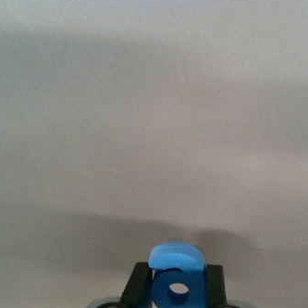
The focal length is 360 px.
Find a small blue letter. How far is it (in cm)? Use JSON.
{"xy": [175, 280], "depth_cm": 14.8}
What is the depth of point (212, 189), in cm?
16.9
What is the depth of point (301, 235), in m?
0.17
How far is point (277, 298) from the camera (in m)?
0.19
